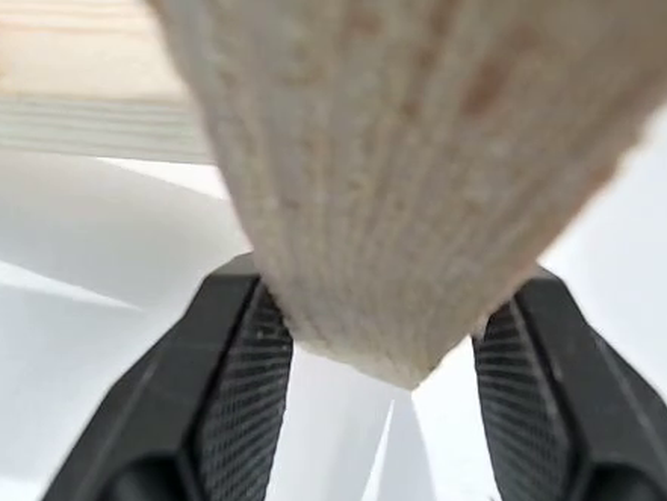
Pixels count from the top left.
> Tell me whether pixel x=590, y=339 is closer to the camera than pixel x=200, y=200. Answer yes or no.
Yes
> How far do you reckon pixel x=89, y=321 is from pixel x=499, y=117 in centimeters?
12.9
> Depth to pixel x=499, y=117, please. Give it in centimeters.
3.9
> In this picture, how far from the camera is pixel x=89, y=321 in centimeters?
13.5
